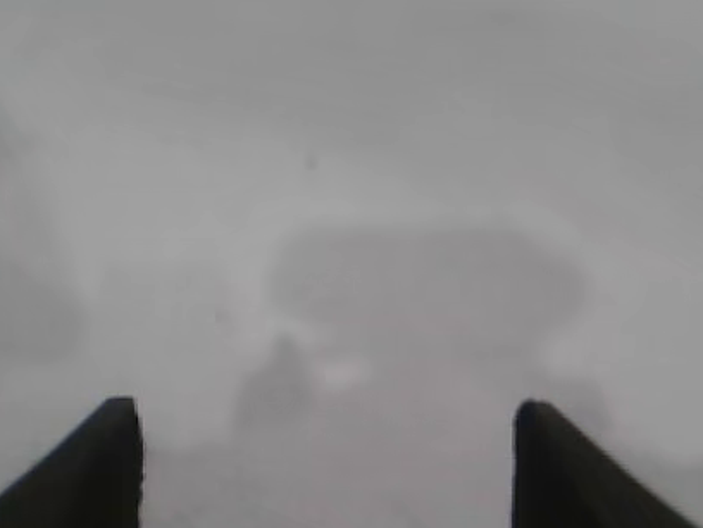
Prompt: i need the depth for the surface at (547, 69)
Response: 9.6 in

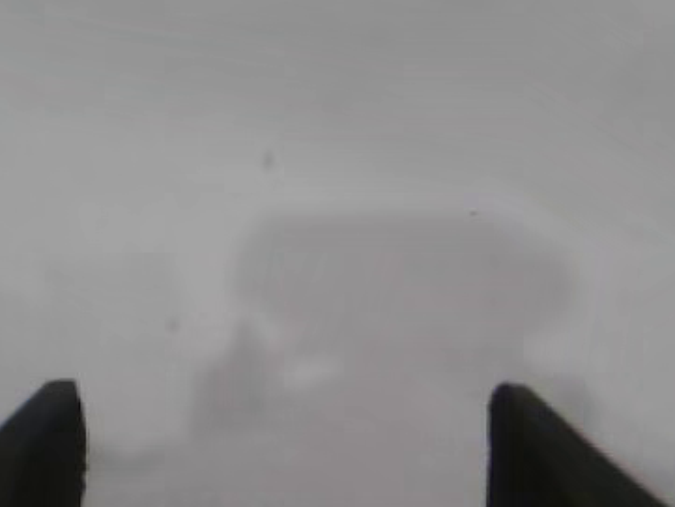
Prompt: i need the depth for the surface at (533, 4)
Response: 9.8 in

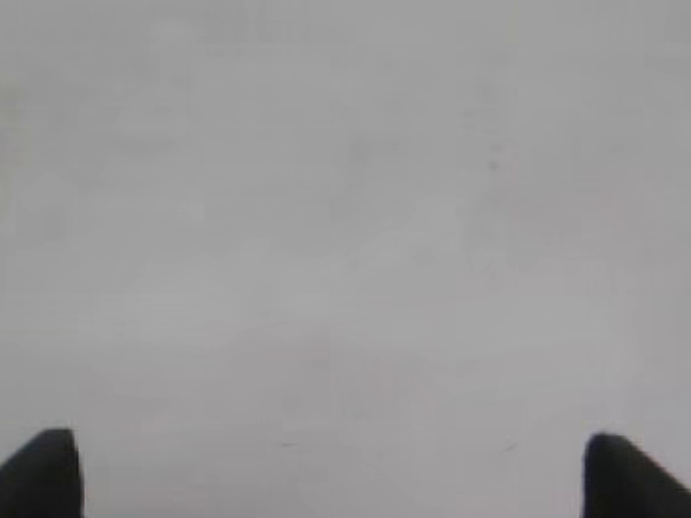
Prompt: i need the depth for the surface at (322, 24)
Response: 20.3 in

